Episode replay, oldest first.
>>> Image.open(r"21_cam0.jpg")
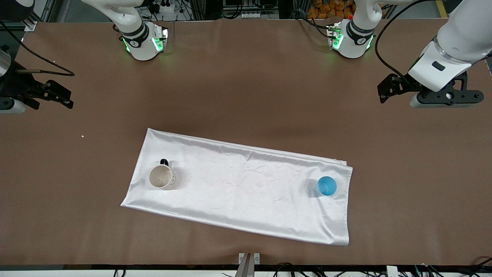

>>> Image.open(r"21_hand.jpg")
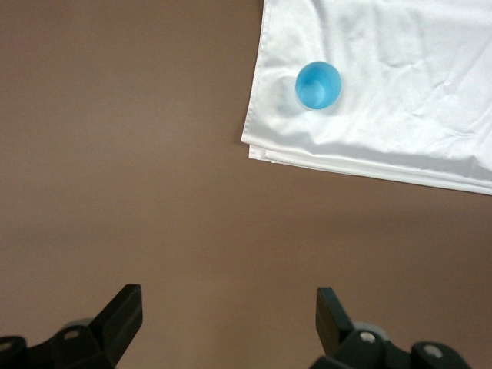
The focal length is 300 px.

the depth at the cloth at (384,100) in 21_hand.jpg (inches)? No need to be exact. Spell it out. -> twenty-two inches
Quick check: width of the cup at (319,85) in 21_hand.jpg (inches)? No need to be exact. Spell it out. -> three inches
